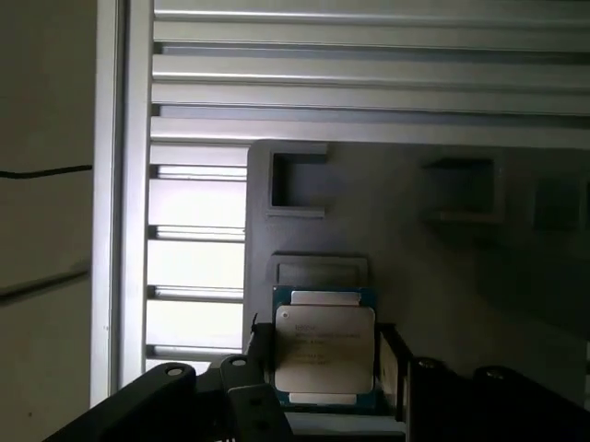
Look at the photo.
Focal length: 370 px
**Question:** cpu visible? Reply YES or NO.
**Answer:** YES

